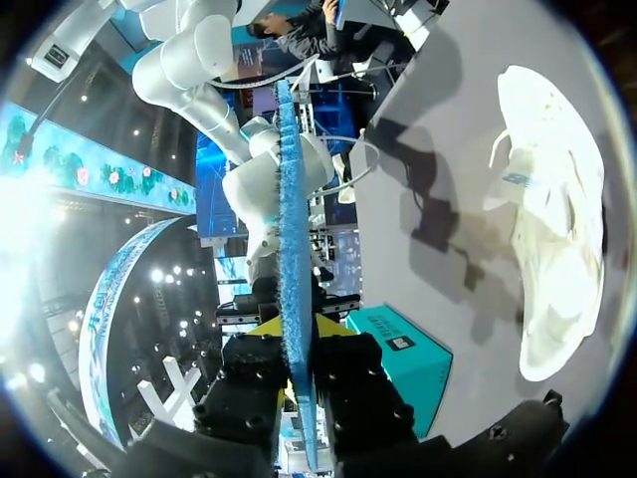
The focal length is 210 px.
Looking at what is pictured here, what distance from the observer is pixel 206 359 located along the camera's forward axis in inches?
202.86

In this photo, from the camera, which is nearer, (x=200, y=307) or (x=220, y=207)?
(x=220, y=207)

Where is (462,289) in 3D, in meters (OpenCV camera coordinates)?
(0.261, 0.088, 0.290)

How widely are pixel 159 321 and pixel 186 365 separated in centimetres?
164.0

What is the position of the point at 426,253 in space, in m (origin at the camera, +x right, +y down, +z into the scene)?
(0.247, 0.032, 0.408)

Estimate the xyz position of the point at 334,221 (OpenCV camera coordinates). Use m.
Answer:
(0.274, -0.203, 2.517)

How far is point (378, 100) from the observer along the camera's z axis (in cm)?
180.9

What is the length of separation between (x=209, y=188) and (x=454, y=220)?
2.839 meters

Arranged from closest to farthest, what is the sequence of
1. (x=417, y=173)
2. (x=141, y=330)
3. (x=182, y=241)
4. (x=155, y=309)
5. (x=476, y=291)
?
(x=476, y=291), (x=417, y=173), (x=141, y=330), (x=155, y=309), (x=182, y=241)

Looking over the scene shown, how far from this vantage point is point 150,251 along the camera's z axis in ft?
12.808

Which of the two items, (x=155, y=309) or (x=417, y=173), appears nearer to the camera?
(x=417, y=173)

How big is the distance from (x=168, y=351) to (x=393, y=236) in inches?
229.83

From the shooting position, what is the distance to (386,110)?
476 mm

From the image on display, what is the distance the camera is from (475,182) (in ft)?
0.792

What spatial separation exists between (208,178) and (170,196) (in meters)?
2.724

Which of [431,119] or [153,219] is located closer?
[431,119]

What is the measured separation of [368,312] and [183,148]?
6099 millimetres

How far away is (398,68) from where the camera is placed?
4.193 feet

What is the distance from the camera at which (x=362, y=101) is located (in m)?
2.143

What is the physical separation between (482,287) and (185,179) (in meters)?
6.118

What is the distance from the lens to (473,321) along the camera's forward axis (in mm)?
254

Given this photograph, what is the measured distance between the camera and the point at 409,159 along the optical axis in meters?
0.426

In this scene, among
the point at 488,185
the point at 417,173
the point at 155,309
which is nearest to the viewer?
the point at 488,185
